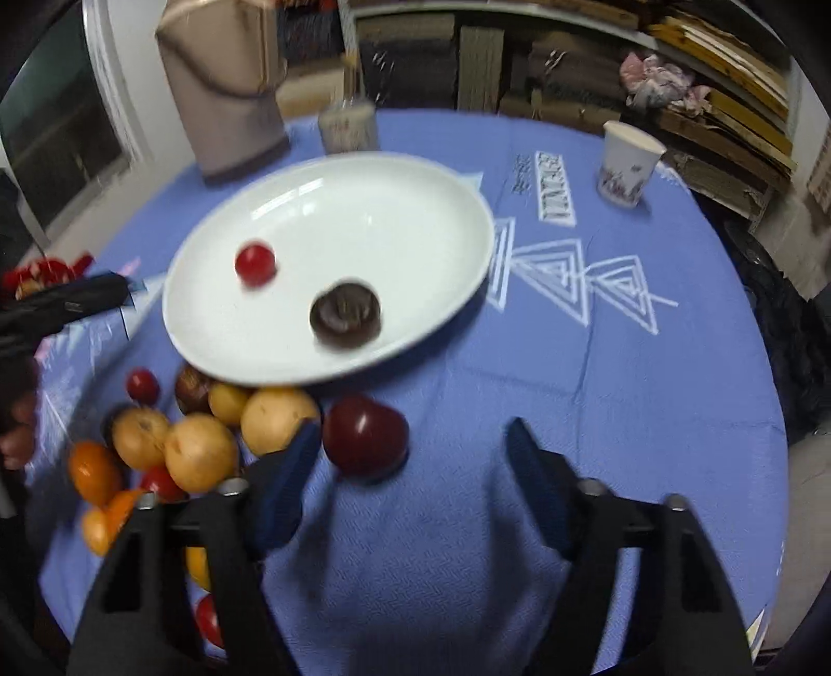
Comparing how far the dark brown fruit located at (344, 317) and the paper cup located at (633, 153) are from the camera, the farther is the paper cup.
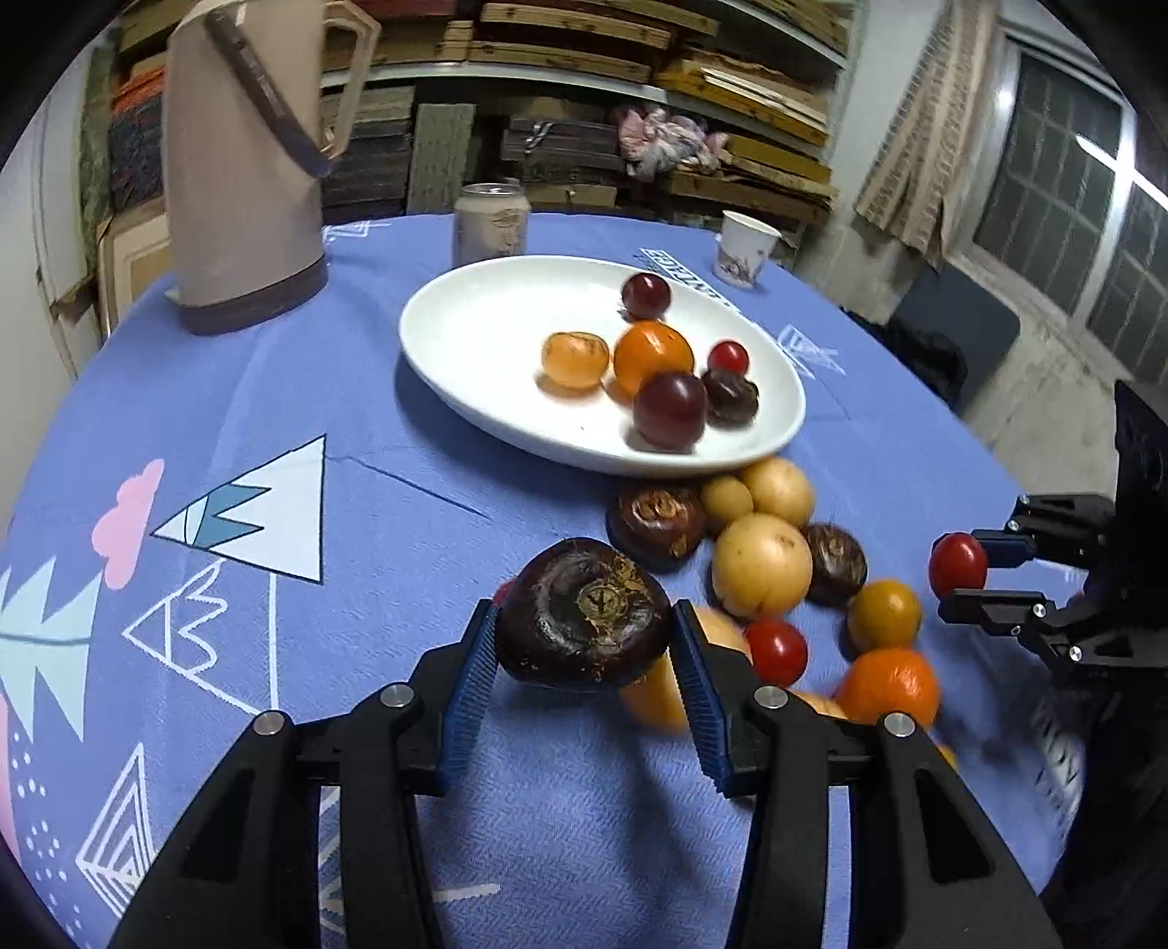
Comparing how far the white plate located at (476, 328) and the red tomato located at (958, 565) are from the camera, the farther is the white plate.
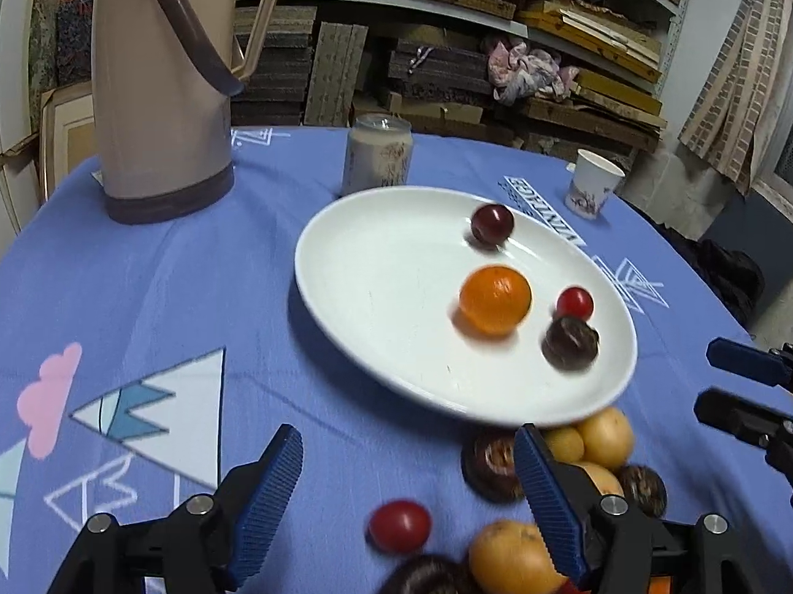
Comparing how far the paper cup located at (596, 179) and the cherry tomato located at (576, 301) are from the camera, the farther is the paper cup.
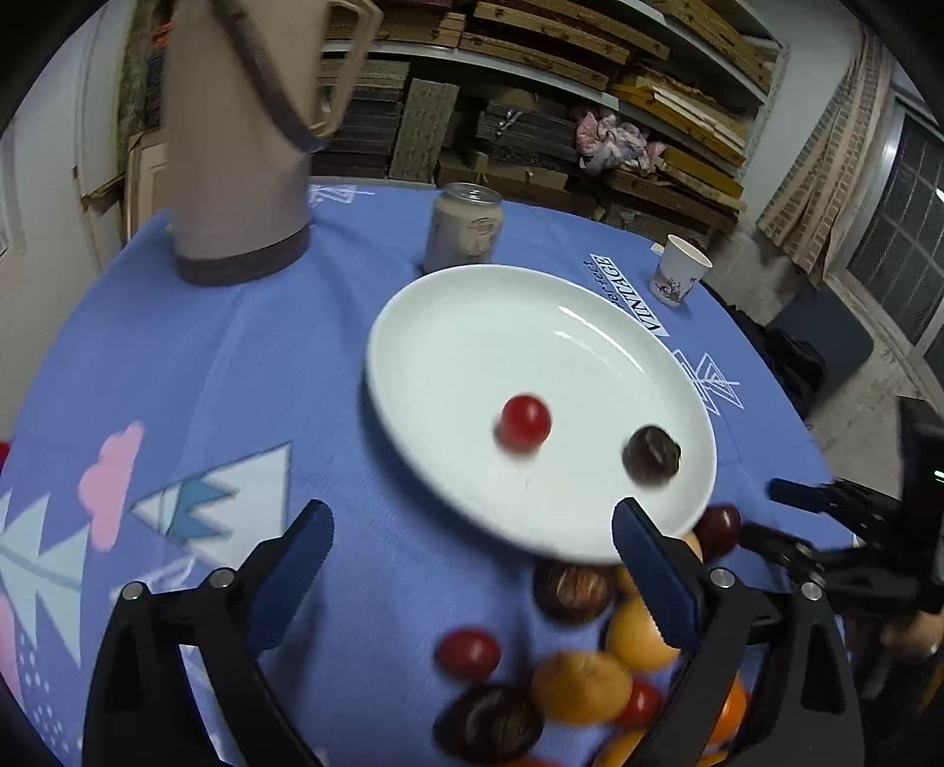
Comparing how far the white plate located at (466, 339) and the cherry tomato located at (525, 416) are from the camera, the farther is the white plate.
